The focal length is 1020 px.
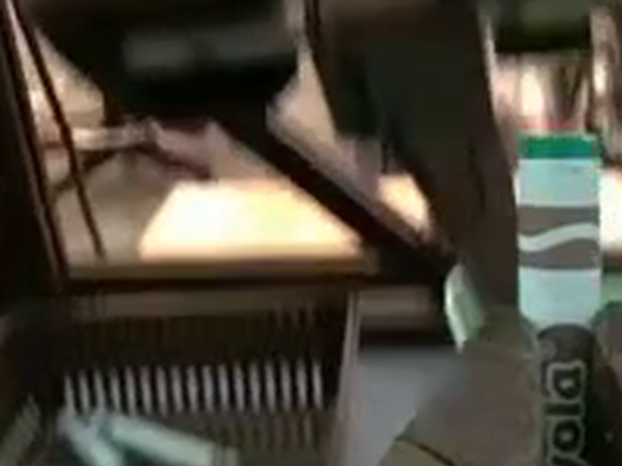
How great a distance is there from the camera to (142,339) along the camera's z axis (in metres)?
0.463

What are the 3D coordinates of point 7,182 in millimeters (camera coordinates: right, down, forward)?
(-135, -23, 490)

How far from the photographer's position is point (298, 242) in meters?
0.569

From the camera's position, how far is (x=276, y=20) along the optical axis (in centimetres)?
19.6

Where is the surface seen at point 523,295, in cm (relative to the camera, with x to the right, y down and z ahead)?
(2.1, 0.6, 10.1)

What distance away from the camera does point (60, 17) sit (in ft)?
0.586

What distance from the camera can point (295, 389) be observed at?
1.505ft

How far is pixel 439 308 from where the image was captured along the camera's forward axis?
0.488 metres

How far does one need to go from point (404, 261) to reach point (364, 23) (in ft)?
1.036

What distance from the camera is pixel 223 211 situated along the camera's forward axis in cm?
63.2

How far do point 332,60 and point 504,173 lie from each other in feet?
0.118

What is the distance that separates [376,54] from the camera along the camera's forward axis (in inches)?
6.88

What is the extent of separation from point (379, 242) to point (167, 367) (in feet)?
0.360

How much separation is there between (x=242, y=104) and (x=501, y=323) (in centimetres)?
13.3

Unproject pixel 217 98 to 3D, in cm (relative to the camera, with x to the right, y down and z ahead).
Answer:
(-1.9, -2.8, 21.9)

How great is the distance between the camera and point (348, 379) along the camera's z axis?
387 millimetres
